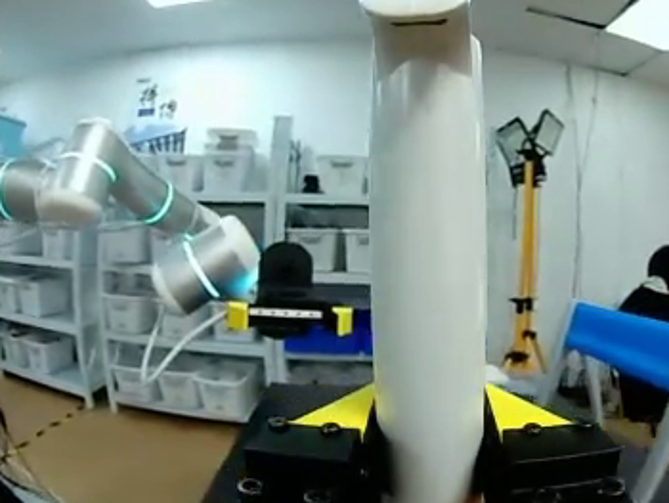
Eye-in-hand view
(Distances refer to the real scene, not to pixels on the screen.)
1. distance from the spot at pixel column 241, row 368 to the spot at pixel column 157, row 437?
around 0.70 m
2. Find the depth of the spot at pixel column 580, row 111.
around 2.53 m
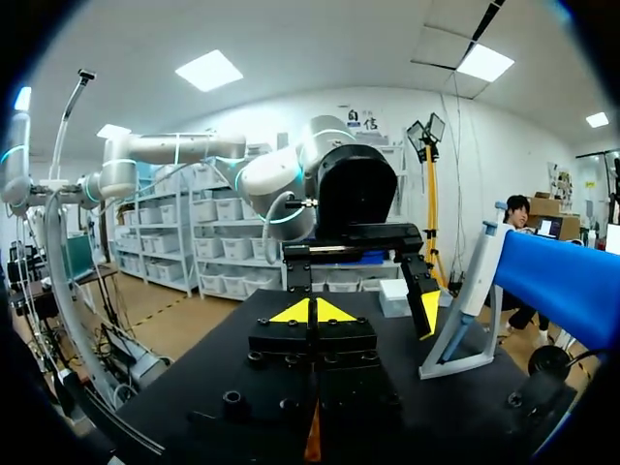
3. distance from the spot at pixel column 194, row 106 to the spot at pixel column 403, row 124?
around 2.88 m
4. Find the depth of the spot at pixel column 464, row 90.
around 1.73 m
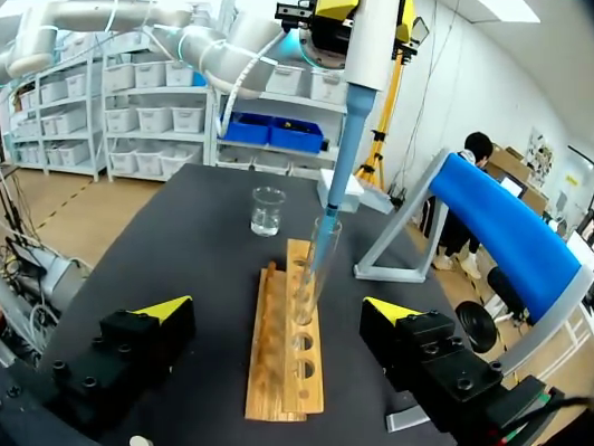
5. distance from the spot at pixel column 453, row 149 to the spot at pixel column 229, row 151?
around 2.62 m
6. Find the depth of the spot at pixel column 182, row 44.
around 0.35 m
